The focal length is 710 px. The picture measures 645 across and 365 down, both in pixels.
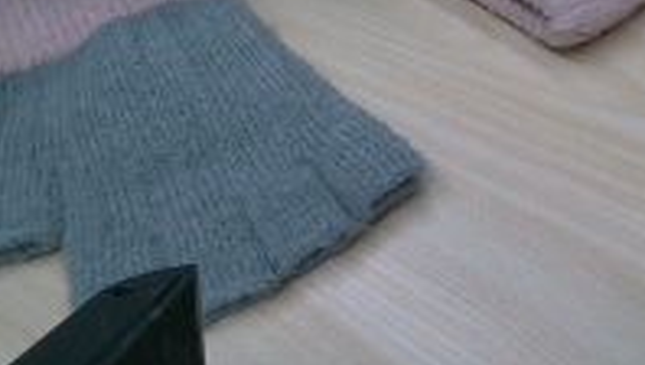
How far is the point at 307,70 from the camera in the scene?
217mm

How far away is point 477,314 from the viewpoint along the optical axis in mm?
160

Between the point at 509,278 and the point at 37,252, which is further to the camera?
the point at 37,252

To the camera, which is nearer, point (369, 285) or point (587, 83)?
point (369, 285)

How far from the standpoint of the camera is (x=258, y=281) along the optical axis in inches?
6.79

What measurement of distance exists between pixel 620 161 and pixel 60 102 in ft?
0.52

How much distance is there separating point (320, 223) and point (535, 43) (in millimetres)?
92

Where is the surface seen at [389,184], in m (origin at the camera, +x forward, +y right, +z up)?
(0.180, 0.017, -0.001)

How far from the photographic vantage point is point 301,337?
165 millimetres

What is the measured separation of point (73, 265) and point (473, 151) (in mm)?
107

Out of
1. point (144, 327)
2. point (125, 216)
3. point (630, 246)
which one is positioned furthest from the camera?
point (125, 216)

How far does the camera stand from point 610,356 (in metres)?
0.15

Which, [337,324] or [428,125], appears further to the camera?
[428,125]

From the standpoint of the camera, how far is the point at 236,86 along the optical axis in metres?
0.21

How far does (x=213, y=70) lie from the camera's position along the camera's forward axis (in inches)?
8.63

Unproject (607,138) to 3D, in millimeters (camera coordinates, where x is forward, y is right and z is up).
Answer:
(186, 78, 12)

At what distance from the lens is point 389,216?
183mm

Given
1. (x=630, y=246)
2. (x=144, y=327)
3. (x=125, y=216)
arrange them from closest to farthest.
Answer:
1. (x=144, y=327)
2. (x=630, y=246)
3. (x=125, y=216)

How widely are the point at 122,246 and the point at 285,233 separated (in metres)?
0.04

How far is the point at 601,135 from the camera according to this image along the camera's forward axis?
188 millimetres

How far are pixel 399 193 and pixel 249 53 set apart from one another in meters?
0.07

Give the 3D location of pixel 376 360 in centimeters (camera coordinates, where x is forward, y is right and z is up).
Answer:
(15.8, 1.2, -4.0)

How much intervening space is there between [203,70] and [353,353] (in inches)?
4.02
